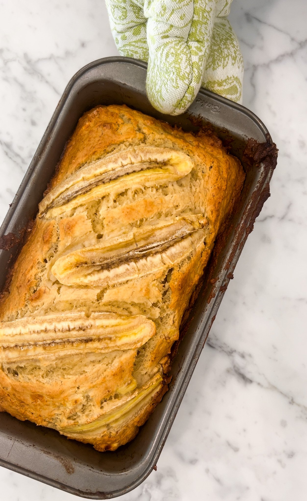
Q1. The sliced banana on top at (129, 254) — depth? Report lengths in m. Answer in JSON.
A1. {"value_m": 0.314}

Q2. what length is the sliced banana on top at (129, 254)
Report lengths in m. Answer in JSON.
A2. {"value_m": 0.103}

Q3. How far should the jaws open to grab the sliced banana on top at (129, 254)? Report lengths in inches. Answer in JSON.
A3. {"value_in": 1.1}

